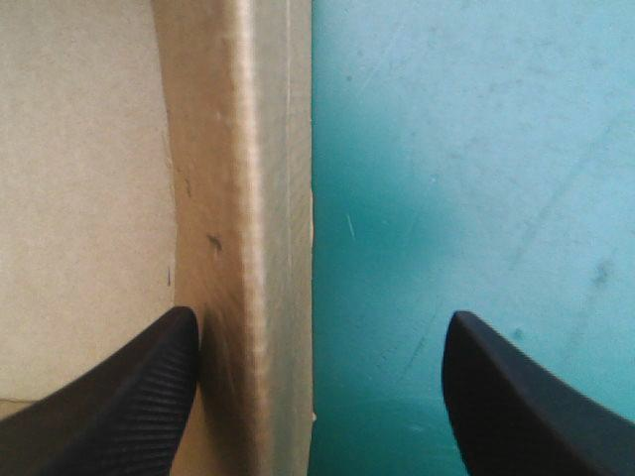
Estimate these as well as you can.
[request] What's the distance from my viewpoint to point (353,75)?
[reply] 17.7 centimetres
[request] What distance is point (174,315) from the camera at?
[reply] 11.1 centimetres
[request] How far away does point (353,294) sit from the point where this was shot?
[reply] 19.0 centimetres
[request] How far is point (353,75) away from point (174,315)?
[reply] 10.8 centimetres
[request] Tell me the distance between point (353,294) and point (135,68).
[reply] 11.8 centimetres
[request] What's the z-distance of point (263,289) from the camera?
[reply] 10.3 centimetres
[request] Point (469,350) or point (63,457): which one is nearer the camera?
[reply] point (63,457)
